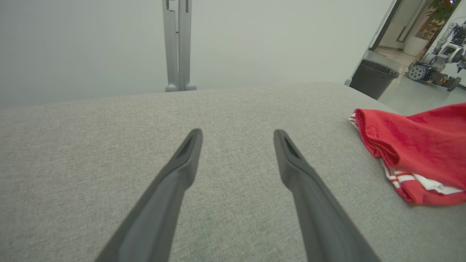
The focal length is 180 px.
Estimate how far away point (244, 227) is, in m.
0.16
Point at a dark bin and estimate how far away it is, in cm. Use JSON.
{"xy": [372, 78], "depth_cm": 106.8}
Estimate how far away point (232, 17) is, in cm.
57.3
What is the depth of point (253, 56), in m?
0.69
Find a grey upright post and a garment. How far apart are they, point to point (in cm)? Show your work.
Grey upright post: pixel (182, 47), depth: about 56.6 cm
Garment: pixel (418, 145), depth: about 27.5 cm
Offset across the image: about 54.3 cm
Depth offset = 56.6 - 27.5 = 29.1 cm
Distance = sqrt(offset across the image^2 + depth offset^2) = sqrt(54.3^2 + 29.1^2) = 61.6 cm
